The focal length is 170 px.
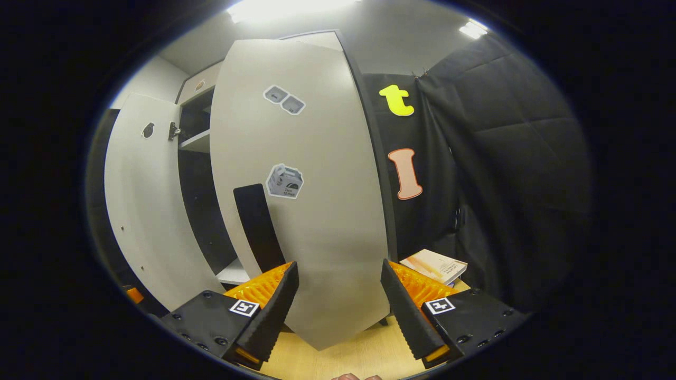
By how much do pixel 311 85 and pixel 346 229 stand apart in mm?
311

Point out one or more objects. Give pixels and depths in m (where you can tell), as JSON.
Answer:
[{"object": "black handle", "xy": [258, 227]}, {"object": "book", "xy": [436, 267], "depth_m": 0.546}]

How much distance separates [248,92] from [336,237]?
0.35 metres

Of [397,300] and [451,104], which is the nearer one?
[397,300]

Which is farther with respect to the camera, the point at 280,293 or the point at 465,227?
the point at 465,227

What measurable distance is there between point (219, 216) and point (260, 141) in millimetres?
400

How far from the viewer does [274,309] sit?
0.240 ft

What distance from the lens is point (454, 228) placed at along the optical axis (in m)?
0.84

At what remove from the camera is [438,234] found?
0.89m

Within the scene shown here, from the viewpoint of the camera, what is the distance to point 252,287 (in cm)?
8.9

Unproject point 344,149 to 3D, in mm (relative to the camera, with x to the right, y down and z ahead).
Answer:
(9, -85, 277)

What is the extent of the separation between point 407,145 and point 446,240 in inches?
27.63

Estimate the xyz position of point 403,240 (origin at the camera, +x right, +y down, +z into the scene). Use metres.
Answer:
(0.372, 0.308, 0.885)

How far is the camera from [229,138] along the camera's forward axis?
0.22 m

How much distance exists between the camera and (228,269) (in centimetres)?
39.8

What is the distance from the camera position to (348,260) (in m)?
0.30

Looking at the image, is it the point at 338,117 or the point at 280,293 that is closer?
the point at 280,293

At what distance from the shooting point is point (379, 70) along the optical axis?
0.89m
